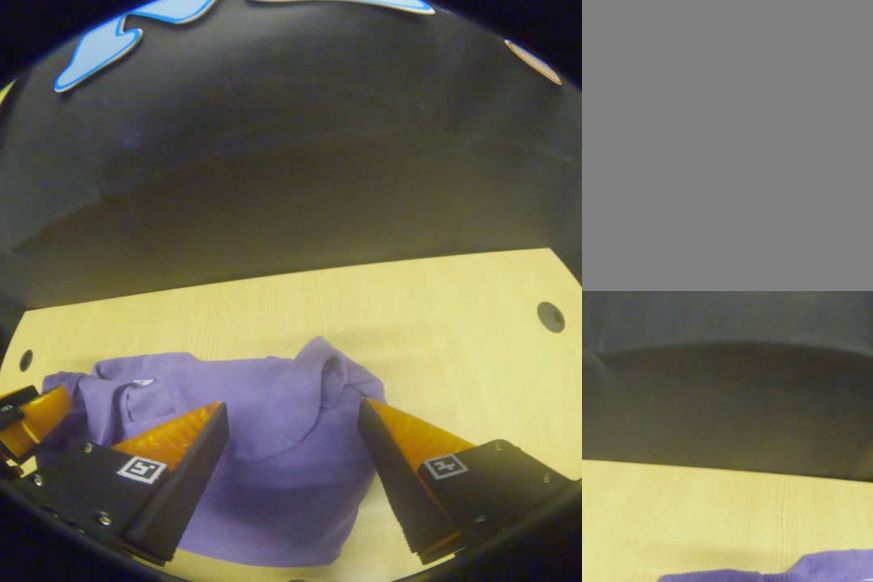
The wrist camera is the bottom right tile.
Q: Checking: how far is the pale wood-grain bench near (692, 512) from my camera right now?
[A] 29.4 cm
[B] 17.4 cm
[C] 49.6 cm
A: [A]
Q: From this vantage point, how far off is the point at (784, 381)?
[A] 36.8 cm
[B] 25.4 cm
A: [B]
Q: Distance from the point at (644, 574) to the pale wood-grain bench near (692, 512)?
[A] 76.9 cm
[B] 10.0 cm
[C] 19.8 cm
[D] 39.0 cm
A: [B]
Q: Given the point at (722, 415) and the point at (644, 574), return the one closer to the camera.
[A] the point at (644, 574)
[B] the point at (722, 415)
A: [A]
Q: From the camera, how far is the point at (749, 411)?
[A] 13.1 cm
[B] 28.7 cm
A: [B]
